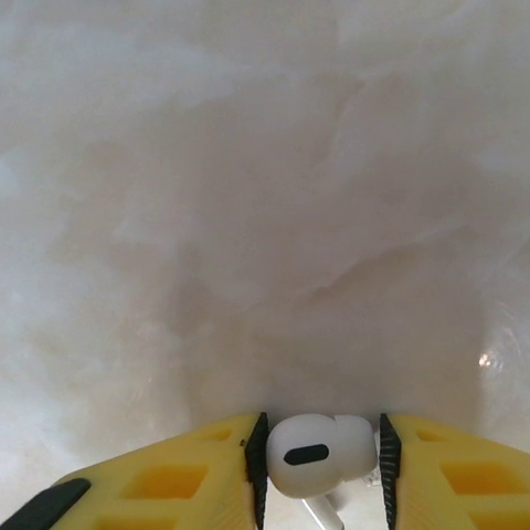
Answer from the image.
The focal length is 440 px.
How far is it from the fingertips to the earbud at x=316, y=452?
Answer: 0.010 m
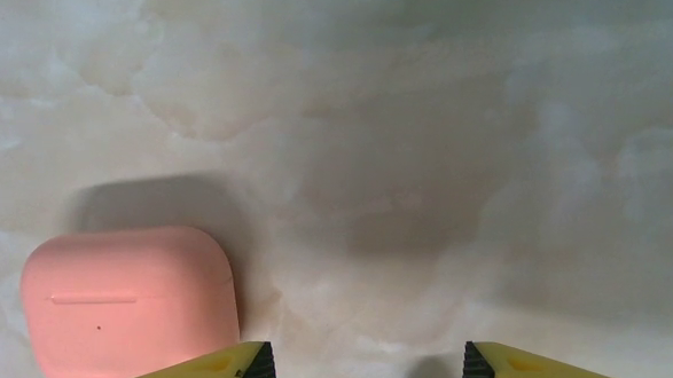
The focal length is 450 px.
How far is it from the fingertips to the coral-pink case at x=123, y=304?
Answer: 0.062 m
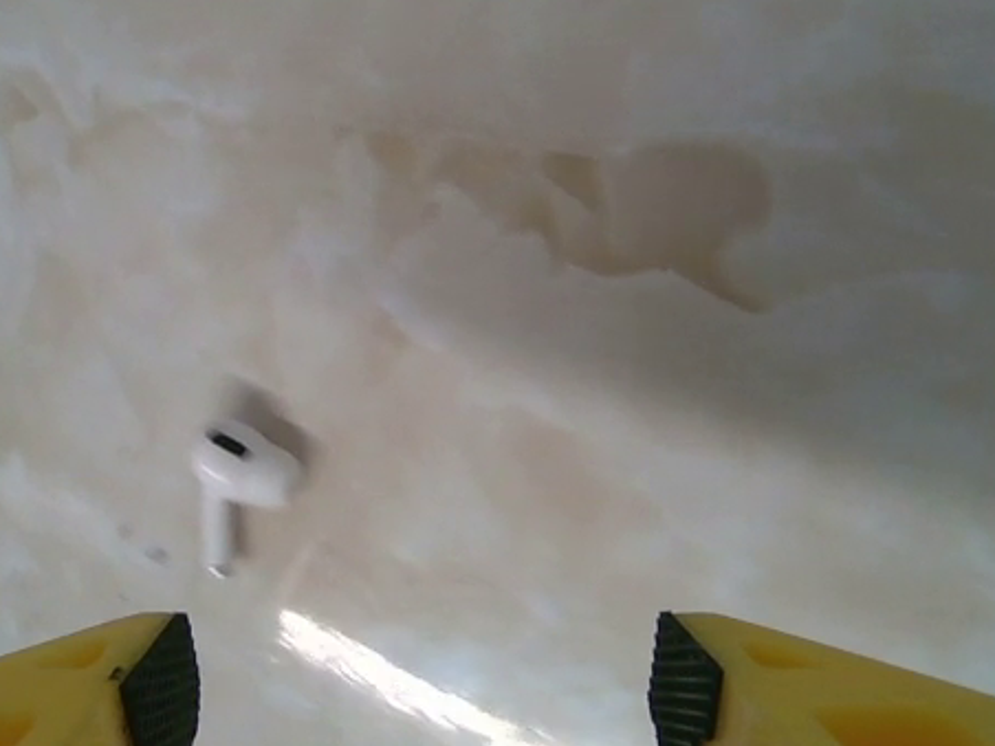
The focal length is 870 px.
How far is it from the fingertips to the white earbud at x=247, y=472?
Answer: 0.085 m
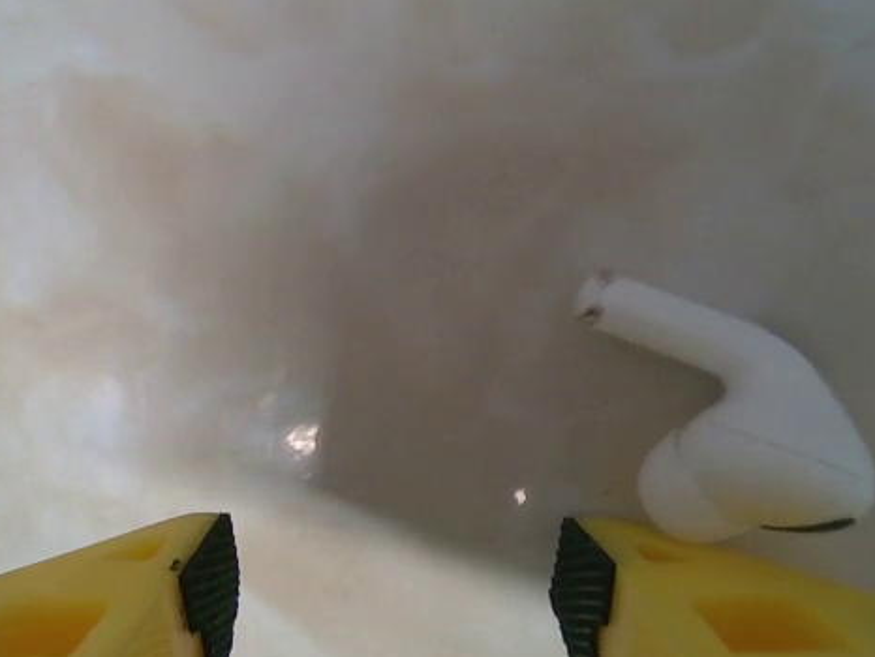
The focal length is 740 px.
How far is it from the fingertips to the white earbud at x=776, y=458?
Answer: 0.045 m
